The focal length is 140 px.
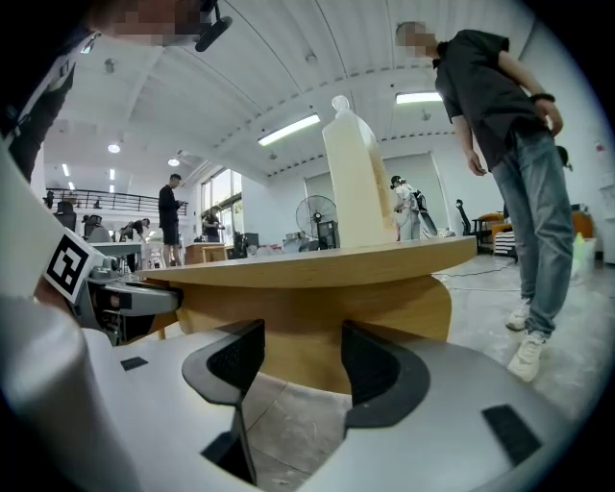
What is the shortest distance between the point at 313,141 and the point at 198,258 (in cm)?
323.4

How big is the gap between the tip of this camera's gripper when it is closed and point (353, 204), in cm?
15.7

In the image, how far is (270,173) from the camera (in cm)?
394.6

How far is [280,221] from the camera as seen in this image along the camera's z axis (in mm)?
4101

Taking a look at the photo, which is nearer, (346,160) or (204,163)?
(346,160)

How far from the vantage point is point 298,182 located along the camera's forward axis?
3.82 metres

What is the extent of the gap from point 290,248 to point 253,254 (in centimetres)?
98.5

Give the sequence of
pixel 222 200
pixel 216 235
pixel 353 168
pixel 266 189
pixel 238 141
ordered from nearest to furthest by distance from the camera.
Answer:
pixel 353 168, pixel 238 141, pixel 216 235, pixel 266 189, pixel 222 200

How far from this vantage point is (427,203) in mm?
2728

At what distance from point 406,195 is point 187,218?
8.77m

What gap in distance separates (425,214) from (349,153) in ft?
8.15

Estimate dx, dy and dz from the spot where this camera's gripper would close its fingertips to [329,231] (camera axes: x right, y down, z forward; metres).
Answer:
(0.508, -0.466, 2.917)

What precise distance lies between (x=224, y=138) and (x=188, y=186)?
6.23 metres

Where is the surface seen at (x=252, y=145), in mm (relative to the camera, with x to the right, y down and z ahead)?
(-1142, -2261, 2615)

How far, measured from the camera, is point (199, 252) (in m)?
1.86

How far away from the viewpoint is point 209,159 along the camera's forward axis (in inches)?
93.69

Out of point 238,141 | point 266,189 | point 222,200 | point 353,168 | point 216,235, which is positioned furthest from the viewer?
point 222,200

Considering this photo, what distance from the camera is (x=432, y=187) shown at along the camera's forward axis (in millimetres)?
2621

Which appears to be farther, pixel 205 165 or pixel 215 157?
pixel 205 165

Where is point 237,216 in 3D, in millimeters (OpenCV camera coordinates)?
(-2523, -1270, 5053)

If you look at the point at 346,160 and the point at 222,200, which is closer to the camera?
the point at 346,160

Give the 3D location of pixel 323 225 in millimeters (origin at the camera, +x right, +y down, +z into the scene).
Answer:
(382, -540, 3045)

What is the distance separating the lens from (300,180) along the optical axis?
149.34 inches

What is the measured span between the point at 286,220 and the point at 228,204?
3.02 m

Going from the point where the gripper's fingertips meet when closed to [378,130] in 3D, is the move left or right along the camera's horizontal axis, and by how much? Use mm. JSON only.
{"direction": "right", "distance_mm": 1567}

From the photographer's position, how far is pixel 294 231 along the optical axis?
3947 millimetres
